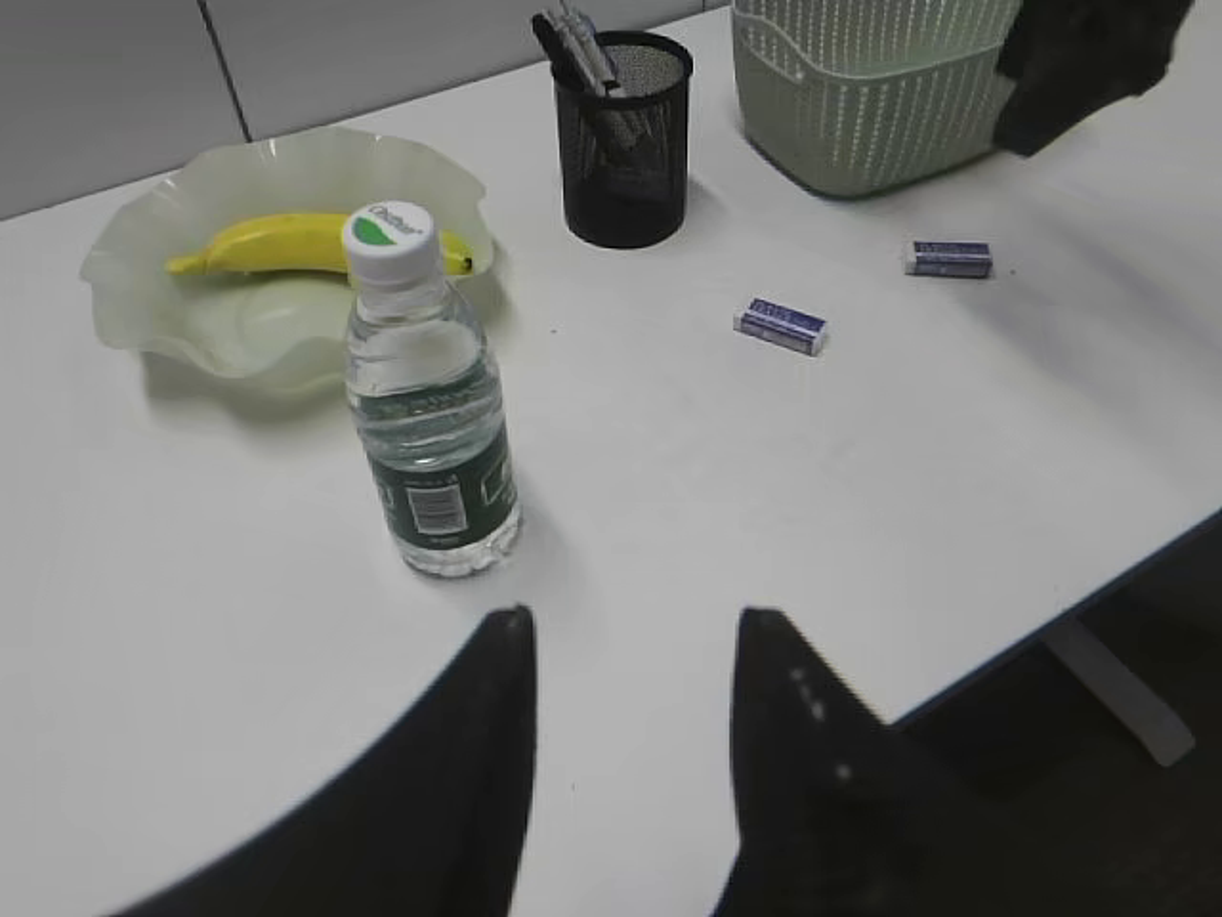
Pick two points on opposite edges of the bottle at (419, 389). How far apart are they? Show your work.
Physical span ≈ 5.5 cm
Opposite edges: (351, 409), (496, 368)
Span in pixels = √((496 − 351)² + (409 − 368)²) = 151 px
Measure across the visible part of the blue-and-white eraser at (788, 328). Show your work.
Physical span ≈ 4.7 cm
Opposite edges: (743, 313), (824, 340)
Span in pixels = √((824 − 743)² + (340 − 313)²) = 85 px
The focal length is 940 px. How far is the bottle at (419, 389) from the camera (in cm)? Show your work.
Depth = focal length × physical span / span in pixels = 940 × 5.5 / 151 = 34.2 cm
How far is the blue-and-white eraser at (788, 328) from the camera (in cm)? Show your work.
Depth = focal length × physical span / span in pixels = 940 × 4.7 / 85 = 52.0 cm
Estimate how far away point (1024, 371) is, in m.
0.499
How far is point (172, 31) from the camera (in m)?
0.602
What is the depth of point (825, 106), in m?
0.552
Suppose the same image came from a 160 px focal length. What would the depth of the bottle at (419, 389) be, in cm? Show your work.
Depth = focal length × physical span / span in pixels = 160 × 5.5 / 151 = 5.8 cm
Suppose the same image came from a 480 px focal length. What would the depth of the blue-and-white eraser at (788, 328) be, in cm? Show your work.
Depth = focal length × physical span / span in pixels = 480 × 4.7 / 85 = 26.5 cm
